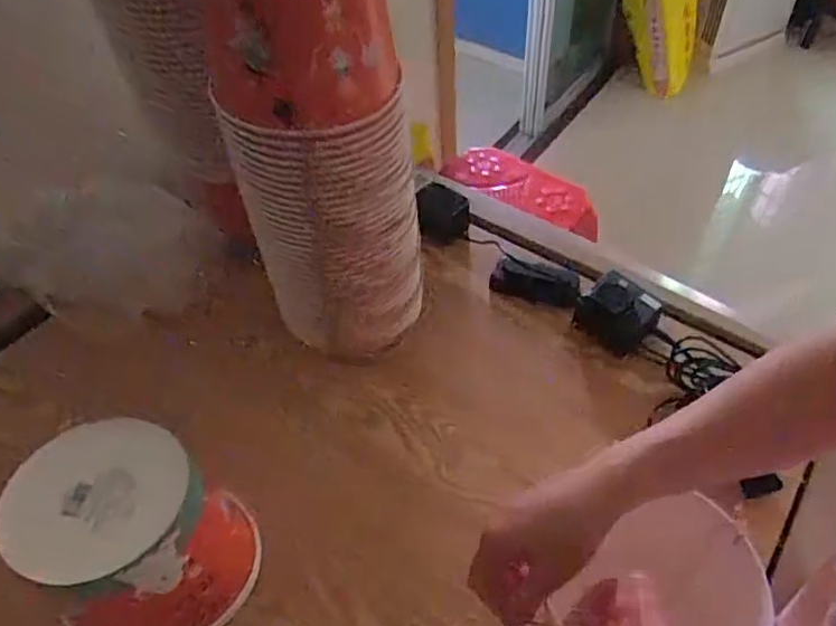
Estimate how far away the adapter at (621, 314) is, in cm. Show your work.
Edge pixels: (580, 297), (643, 344)
Real span: about 8.9 cm
Span in the image = sqrt((643 - 580)^2 + (344 - 297)^2) = 79 px
Focal length: about 660 px
Distance = focal length * real span / span in the image = 660 * 8.9 / 79 = 74.4 cm
